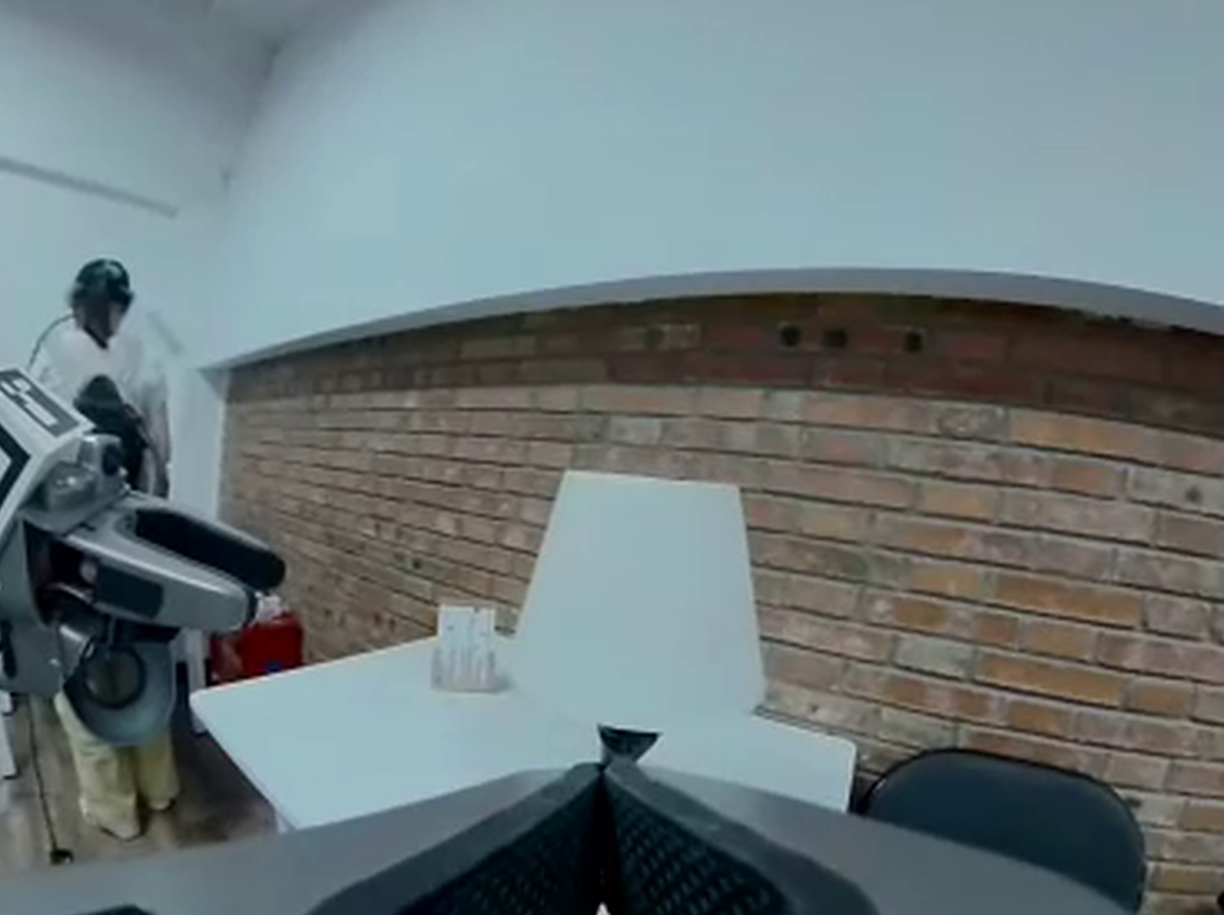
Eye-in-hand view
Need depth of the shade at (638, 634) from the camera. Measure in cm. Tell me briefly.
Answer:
Approximately 34.1 cm.
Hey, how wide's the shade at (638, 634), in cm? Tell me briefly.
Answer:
Approximately 17.0 cm.
